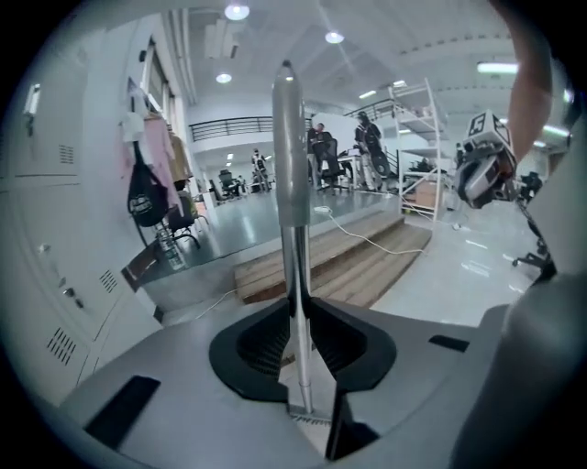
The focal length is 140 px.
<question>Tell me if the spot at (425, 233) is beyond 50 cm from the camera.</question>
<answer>yes</answer>
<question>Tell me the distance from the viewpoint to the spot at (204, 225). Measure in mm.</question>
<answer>1793 mm</answer>
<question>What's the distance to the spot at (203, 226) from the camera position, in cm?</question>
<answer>176.8 cm</answer>
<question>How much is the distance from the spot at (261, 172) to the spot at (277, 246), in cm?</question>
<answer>445.2 cm</answer>
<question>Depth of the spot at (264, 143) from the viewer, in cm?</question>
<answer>529.7 cm</answer>
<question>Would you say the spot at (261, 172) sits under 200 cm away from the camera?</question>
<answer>no</answer>
